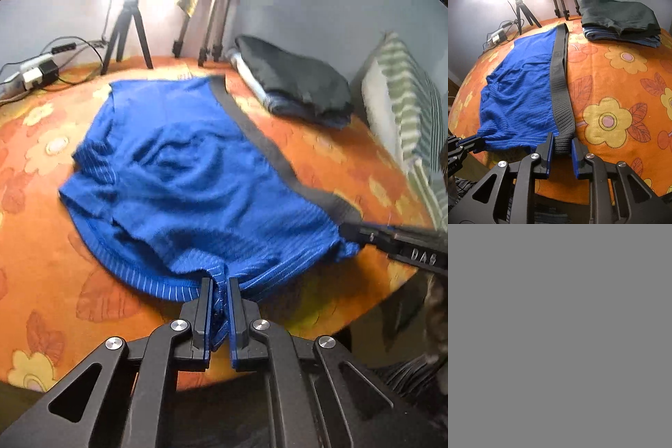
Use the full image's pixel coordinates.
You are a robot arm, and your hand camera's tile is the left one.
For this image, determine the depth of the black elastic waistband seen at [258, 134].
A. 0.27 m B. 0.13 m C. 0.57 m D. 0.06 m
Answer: A
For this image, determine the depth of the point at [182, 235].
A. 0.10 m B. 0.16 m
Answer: B
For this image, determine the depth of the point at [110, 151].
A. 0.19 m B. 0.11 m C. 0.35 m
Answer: A
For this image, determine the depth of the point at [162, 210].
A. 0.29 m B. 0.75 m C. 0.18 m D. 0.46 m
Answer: C
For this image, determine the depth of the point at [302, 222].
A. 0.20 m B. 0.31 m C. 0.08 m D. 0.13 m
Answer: A
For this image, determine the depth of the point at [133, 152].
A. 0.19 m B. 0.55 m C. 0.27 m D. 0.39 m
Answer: A
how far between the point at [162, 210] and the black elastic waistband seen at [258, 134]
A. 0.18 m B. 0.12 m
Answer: A
